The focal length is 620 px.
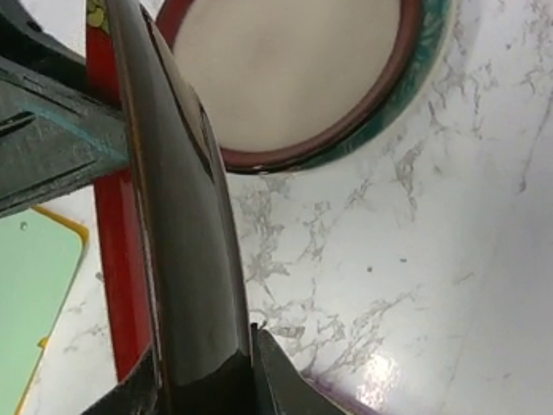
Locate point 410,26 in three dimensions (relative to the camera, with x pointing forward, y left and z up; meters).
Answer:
(0.400, -0.082, 0.111)

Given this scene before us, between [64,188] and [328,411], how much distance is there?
0.123 meters

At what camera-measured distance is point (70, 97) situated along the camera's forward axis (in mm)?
177

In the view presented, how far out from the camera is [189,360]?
108 mm

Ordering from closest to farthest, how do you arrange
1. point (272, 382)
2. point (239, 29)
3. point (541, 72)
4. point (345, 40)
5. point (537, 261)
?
point (272, 382), point (537, 261), point (541, 72), point (345, 40), point (239, 29)

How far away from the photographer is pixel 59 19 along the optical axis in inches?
24.51

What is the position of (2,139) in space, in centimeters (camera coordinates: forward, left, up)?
(18.7, 8.4, 2.1)

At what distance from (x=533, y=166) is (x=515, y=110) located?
0.126 ft

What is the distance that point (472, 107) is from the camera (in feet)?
1.365

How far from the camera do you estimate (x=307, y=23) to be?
0.456 metres

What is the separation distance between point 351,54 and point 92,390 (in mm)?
328

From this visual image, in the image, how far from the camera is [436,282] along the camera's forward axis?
39.7cm

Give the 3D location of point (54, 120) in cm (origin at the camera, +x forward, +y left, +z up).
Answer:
(18.0, 6.5, 2.6)

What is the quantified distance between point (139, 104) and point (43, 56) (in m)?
0.121

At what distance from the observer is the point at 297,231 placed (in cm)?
44.8

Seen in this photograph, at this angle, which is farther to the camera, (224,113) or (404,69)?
(224,113)

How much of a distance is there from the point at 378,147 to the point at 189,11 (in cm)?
18.2

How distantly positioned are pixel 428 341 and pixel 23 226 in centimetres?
37.5

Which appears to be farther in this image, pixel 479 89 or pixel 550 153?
pixel 479 89

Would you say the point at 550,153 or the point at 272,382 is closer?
the point at 272,382

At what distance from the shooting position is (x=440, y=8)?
0.407 meters

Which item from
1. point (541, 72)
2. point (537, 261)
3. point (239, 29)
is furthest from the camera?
point (239, 29)

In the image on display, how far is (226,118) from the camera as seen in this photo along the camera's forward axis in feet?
1.490
